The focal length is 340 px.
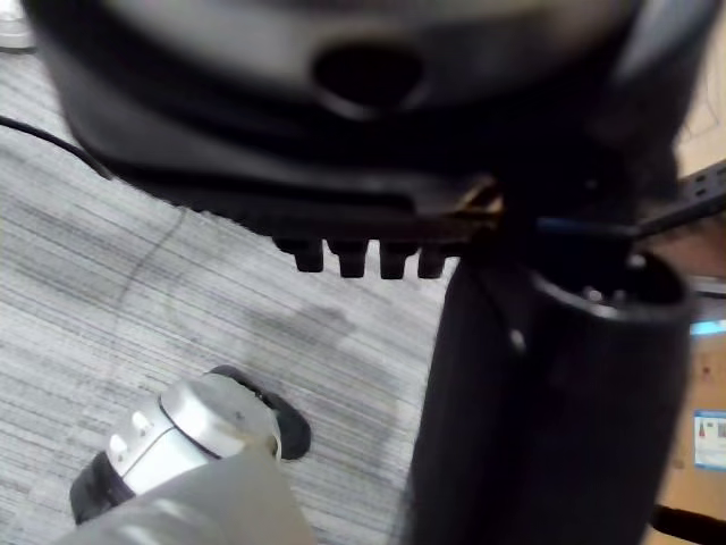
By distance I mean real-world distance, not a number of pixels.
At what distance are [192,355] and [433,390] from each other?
570 millimetres

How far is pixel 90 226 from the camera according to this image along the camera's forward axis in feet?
1.705

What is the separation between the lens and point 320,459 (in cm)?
61.2

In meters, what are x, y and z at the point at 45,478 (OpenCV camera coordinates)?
(-0.457, 0.256, 0.460)

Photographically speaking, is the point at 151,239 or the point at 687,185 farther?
the point at 151,239

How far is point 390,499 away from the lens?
65.7 centimetres

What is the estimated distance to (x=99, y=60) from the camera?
40 mm

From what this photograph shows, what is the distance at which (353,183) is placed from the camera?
0.179 feet

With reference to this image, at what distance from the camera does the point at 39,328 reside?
478 mm

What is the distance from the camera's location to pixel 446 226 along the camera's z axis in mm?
67

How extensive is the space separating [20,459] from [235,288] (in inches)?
14.19

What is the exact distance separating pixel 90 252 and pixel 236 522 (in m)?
0.556

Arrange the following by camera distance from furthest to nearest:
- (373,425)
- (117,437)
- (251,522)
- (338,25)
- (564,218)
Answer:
(373,425) > (117,437) > (251,522) > (564,218) > (338,25)

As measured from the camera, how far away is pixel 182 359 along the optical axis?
1.778 feet

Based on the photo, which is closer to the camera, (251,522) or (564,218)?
(564,218)

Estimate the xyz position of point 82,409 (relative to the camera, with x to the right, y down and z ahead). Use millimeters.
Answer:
(-424, 167, 486)

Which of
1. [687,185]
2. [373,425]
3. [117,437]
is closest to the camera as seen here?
[117,437]

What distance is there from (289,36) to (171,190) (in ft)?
0.102

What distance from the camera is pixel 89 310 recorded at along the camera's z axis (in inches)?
19.85

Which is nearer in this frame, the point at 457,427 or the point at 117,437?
the point at 457,427

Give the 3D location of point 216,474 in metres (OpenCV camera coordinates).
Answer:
(-0.083, 0.093, 0.175)

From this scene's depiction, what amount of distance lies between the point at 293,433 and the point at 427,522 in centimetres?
55.5

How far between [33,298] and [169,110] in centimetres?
63.8
